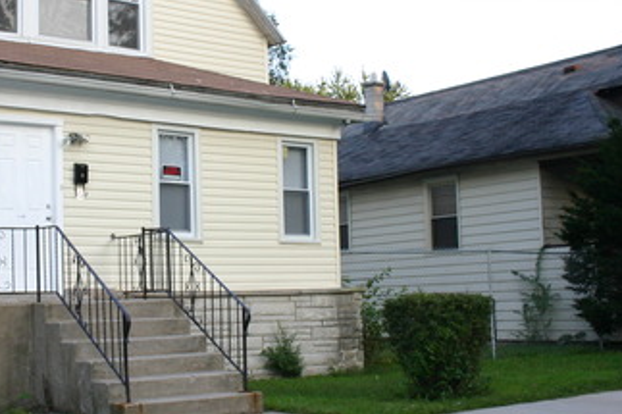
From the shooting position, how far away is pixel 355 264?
23.1m

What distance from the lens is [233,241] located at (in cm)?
1432

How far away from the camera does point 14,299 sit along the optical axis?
37.5 feet

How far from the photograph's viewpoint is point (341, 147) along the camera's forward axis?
25622 mm

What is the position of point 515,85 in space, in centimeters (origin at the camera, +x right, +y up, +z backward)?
(461, 277, -2340)

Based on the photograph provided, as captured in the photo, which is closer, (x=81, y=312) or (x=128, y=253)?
(x=81, y=312)

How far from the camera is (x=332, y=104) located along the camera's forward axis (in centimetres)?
1513

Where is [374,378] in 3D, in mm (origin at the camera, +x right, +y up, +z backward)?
(830, -2276, -13485)

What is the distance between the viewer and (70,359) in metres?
10.0

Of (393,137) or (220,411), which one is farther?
(393,137)

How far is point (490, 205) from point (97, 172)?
976 centimetres

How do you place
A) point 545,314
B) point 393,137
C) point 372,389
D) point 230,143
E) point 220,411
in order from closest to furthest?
point 220,411, point 372,389, point 230,143, point 545,314, point 393,137

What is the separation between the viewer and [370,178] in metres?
22.2

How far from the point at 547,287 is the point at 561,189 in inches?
78.9

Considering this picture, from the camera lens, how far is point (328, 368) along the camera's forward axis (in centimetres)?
1476

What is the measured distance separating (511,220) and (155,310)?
10214 mm

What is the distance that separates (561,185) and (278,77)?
863 inches

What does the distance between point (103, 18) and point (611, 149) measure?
863 centimetres

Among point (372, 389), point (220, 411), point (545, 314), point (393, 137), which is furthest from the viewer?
point (393, 137)

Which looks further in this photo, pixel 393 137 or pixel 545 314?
pixel 393 137

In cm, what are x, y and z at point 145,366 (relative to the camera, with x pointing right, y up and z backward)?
(-171, -165, -1022)

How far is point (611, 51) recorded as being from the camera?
72.9 feet

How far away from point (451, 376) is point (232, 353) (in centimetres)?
389
